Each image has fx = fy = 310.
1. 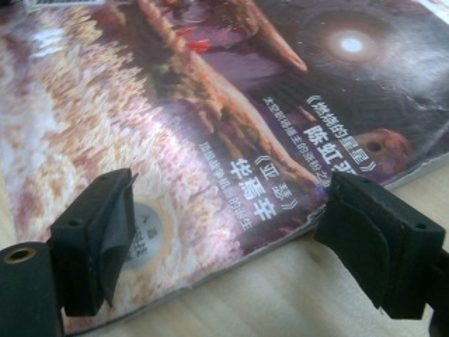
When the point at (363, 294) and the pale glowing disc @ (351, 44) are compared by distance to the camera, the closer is the point at (363, 294).
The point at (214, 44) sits 135 millimetres from the camera.
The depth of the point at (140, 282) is 100 millimetres.
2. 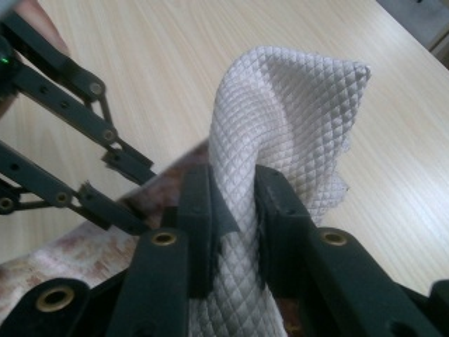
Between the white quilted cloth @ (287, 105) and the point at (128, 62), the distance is 230 millimetres.
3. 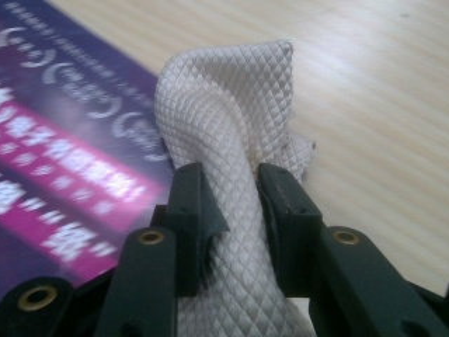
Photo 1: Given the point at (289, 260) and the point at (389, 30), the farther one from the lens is the point at (389, 30).
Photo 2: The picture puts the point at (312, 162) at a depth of 117 millimetres.
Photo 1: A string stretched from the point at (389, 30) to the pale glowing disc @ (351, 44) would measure 22 millimetres.
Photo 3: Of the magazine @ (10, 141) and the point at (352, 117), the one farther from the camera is the point at (352, 117).
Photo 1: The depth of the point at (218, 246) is 103 millimetres.
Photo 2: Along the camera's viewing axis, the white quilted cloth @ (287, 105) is 121 millimetres out.
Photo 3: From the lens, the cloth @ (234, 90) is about 107 millimetres away.
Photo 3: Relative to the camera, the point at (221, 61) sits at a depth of 102 millimetres.
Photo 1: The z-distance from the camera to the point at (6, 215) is 109 millimetres.
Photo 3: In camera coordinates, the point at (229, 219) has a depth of 80 millimetres.
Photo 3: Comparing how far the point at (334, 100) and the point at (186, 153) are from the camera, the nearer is the point at (186, 153).
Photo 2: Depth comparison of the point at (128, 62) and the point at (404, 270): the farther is the point at (128, 62).
